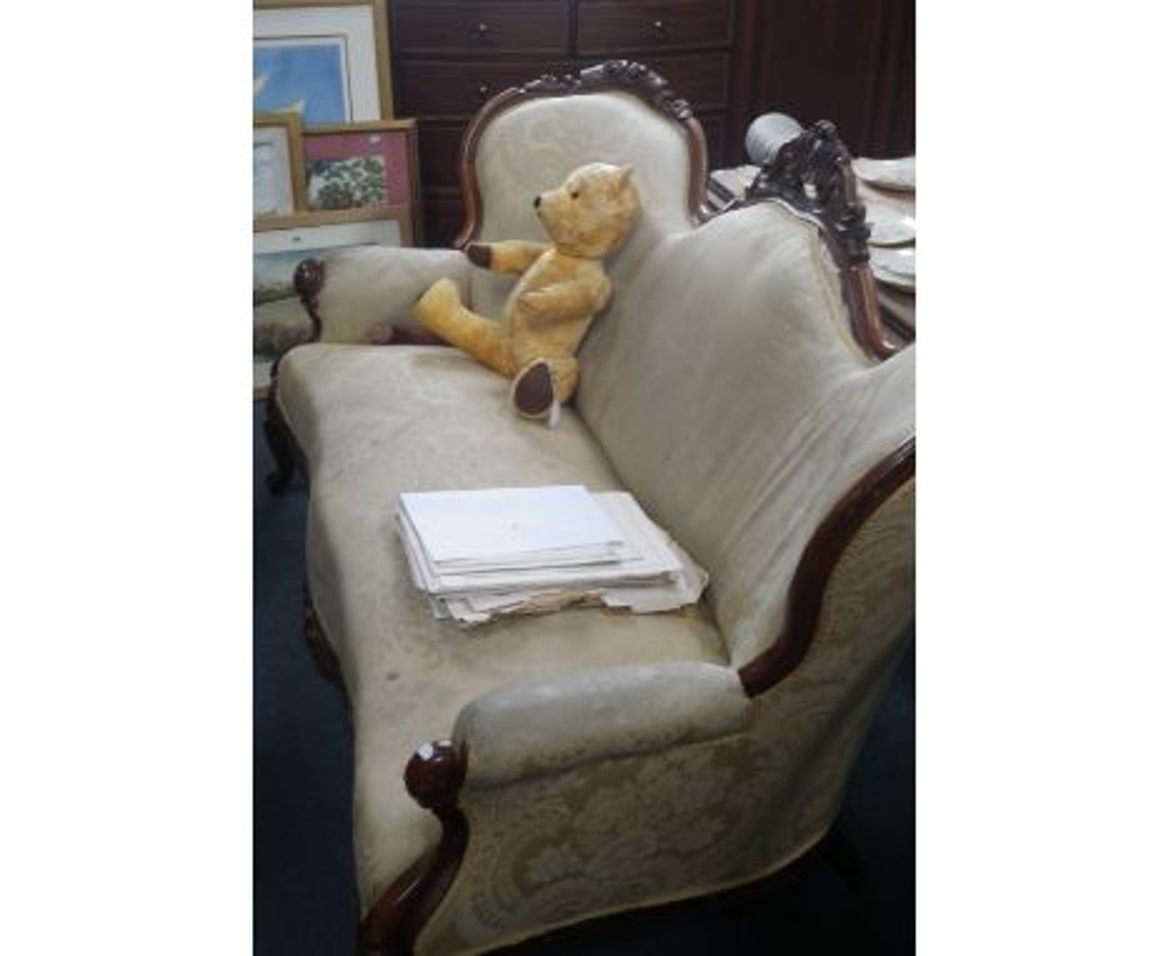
please estimate depth for the carved cresting rail at pixel (834, 213)
Use m. Round it.
Answer:
roughly 2.4 m
Could you tell me the width of the golden teddy bear at pixel (544, 289), in m? Round it.
Answer:
roughly 0.2 m
What's the biggest dimension of the stack of paper, in m? Round it.
Answer:
roughly 0.4 m
